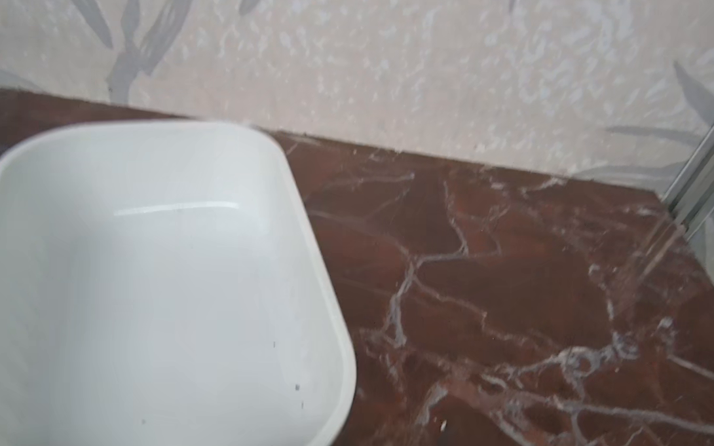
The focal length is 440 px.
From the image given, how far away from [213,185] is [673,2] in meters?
0.41

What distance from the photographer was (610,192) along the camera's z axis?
17.69 inches

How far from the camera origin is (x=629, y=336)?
310 millimetres

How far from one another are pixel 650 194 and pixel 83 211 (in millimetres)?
513

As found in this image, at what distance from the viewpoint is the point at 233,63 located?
1.480 ft

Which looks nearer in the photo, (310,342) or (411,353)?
(310,342)

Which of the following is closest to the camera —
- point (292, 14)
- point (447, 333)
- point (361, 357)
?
point (361, 357)

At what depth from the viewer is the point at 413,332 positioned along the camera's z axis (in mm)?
289

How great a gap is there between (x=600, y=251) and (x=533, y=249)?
0.06 meters

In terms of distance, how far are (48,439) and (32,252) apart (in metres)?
0.11

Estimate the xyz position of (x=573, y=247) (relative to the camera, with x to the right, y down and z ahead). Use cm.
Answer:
(18.7, 2.2, 37.7)

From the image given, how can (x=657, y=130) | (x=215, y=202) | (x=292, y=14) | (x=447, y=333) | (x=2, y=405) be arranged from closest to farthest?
(x=2, y=405), (x=447, y=333), (x=215, y=202), (x=292, y=14), (x=657, y=130)

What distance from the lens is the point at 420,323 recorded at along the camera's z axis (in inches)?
11.67

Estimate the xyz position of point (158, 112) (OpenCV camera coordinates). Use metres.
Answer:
(-0.194, -0.098, 0.454)

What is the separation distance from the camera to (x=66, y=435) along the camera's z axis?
212 millimetres

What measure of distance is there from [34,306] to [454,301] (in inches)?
10.27

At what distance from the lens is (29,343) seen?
236 mm

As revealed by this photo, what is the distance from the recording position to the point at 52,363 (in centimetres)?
23.8

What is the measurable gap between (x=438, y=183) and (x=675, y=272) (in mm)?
215

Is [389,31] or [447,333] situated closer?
[447,333]

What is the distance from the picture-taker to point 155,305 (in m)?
0.28

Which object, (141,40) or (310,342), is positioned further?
(141,40)

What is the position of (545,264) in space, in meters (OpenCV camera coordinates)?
(0.154, 0.033, 0.357)
